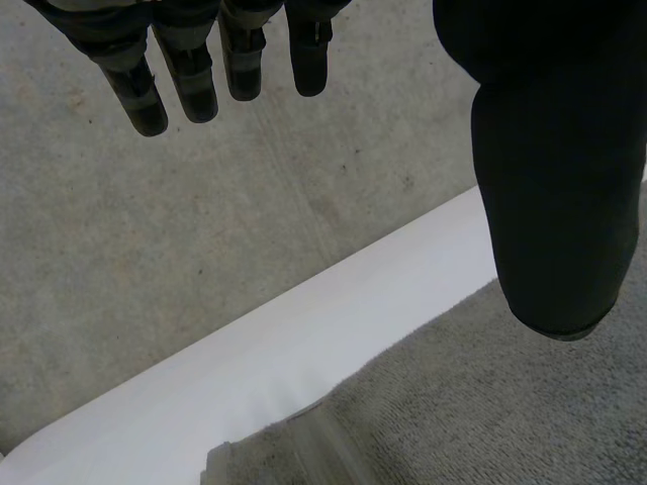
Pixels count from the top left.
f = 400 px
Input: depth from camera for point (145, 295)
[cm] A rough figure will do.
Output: 62
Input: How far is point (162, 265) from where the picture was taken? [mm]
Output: 626
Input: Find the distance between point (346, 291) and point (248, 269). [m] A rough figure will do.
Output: 0.19
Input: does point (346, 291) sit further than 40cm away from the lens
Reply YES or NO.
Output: YES
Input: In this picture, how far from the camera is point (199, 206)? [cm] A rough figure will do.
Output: 64
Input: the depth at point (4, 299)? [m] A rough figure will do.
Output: 0.56
